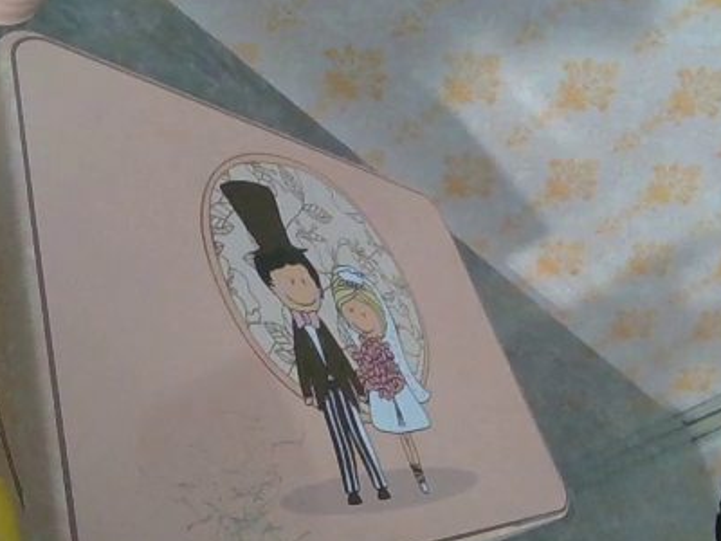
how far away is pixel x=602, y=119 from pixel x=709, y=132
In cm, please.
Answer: 9.7 cm
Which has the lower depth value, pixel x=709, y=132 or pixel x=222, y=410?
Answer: Pixel x=222, y=410
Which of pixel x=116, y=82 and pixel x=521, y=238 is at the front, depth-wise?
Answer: Pixel x=116, y=82
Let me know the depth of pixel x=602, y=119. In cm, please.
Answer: 58.9 cm
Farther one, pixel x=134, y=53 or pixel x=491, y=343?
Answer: Pixel x=134, y=53
